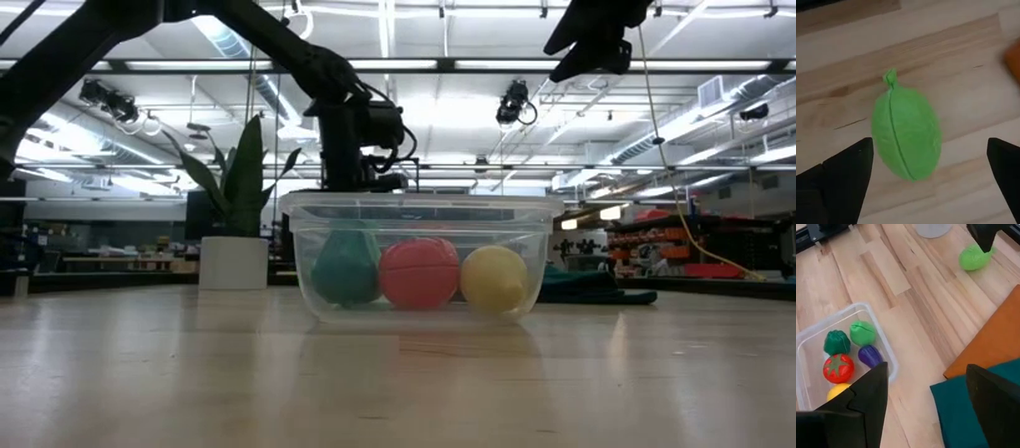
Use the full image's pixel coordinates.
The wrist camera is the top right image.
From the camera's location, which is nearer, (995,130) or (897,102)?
(897,102)

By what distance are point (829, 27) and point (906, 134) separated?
103 mm

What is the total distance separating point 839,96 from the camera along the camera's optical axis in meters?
0.17

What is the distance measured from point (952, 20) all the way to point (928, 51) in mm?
31

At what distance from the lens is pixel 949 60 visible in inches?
6.61

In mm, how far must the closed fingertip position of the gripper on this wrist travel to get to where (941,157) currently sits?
78

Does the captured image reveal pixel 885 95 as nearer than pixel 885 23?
Yes

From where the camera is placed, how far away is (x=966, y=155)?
0.18m

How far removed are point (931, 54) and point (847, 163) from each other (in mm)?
120

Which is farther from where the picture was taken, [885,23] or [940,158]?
[940,158]

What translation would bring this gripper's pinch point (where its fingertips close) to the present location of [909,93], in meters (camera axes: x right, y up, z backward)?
(-0.012, 0.033, -0.031)

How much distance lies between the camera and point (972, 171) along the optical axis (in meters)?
0.19

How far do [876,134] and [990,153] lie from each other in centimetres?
7.4

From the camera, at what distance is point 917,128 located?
134 mm

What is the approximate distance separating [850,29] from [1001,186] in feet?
0.49

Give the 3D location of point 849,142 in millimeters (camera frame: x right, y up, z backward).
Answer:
(-50, -26, -173)

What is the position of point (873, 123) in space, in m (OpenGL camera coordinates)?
(-0.024, -0.008, -0.140)

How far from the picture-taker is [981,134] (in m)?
0.18

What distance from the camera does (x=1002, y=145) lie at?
0.09 metres

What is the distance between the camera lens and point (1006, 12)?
165 mm

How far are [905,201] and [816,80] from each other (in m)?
0.13

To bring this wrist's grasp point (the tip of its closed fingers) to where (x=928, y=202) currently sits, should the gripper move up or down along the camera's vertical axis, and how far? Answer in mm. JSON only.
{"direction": "down", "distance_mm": 66}

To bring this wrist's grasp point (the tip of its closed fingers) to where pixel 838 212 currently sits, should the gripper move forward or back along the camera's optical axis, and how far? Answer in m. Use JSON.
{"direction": "back", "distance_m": 0.041}

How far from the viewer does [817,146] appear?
171 millimetres

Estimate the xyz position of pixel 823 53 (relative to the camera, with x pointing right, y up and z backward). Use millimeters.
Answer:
(-67, 46, -159)

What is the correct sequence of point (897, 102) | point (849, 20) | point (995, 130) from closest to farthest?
point (897, 102) < point (849, 20) < point (995, 130)

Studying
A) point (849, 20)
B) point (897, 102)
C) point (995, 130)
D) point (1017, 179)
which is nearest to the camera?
point (1017, 179)
